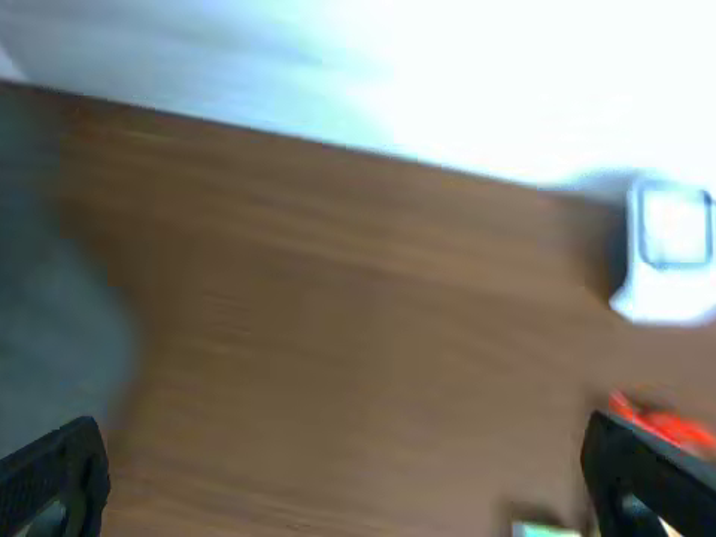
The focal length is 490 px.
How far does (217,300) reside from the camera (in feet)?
1.67

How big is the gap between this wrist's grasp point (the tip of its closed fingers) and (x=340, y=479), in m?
0.39

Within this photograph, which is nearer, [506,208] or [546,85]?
[546,85]

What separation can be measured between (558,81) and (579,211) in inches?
7.05

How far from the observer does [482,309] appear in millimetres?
520

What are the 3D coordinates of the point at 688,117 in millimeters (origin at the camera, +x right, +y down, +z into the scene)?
(309, -142, 456)

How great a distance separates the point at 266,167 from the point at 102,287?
0.23 metres

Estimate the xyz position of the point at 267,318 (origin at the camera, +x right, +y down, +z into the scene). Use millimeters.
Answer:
(-94, 52, 504)

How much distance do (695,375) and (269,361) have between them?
43.9cm

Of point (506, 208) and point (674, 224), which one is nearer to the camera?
point (674, 224)

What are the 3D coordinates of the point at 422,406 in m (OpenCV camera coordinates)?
(0.063, 0.135, 0.477)

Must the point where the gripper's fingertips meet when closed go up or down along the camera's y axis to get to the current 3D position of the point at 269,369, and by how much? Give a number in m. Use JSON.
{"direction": "down", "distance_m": 0.067}

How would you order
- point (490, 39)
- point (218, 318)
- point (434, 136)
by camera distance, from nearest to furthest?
point (490, 39) < point (218, 318) < point (434, 136)

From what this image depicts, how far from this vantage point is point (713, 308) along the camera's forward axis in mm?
534

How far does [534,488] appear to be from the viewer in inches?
17.80

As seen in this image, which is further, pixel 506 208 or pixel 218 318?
pixel 506 208

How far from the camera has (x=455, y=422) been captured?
0.47 metres

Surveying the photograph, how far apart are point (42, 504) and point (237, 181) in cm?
51.9

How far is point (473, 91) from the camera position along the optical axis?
0.48m

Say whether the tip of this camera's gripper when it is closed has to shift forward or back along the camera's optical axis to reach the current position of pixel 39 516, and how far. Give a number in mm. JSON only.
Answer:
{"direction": "back", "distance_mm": 17}

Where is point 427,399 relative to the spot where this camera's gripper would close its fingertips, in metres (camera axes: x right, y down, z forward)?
(0.071, 0.095, 0.385)

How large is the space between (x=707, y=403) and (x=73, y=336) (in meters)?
0.63

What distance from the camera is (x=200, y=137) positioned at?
58.9cm

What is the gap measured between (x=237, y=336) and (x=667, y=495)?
1.498 feet

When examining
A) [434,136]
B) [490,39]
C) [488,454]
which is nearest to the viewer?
[490,39]

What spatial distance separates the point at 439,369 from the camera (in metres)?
0.49

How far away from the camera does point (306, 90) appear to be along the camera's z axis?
527 mm
